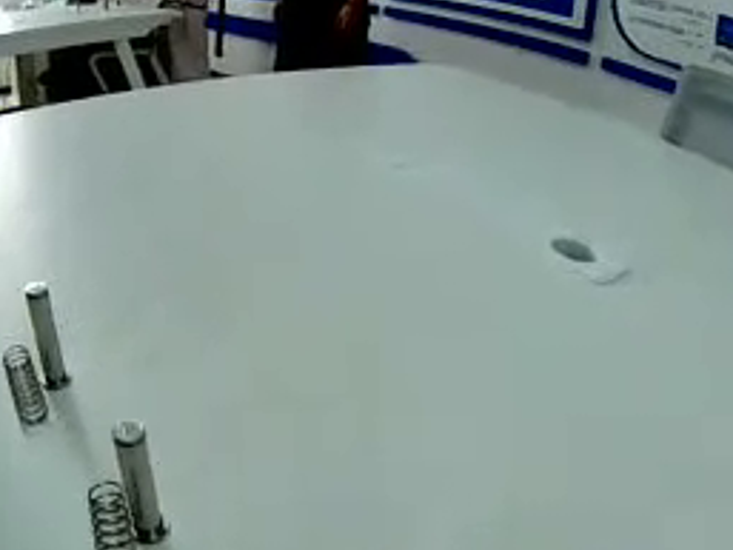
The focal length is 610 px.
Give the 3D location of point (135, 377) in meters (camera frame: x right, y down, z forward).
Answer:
(-0.118, 0.053, 0.290)

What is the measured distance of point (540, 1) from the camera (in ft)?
7.18

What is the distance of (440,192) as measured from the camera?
0.56 m

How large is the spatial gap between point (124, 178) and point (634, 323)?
1.492 feet

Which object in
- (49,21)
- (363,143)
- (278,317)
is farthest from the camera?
(49,21)

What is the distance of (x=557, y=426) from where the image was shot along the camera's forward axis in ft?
0.96

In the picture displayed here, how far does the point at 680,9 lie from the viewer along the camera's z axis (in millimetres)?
1754

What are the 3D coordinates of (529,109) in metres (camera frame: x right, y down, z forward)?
(0.273, -0.275, 0.953)

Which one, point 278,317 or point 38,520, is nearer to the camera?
point 38,520

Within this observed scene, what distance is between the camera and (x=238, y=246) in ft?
1.40

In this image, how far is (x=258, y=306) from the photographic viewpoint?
360 millimetres

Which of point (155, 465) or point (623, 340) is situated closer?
point (155, 465)

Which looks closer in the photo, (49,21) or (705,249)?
(705,249)

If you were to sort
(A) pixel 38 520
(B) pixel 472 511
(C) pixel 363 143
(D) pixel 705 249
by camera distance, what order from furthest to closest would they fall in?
(C) pixel 363 143, (D) pixel 705 249, (B) pixel 472 511, (A) pixel 38 520

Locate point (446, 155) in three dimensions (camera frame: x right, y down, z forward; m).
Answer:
(0.092, -0.136, 0.670)

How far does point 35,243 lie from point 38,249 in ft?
0.04

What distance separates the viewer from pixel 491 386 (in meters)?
0.32

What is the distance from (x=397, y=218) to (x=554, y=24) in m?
2.07

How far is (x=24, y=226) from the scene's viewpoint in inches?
16.82

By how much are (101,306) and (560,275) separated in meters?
0.32

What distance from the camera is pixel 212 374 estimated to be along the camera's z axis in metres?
0.30

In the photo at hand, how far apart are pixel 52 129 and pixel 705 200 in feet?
2.70

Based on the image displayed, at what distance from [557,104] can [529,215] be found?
59.8 centimetres
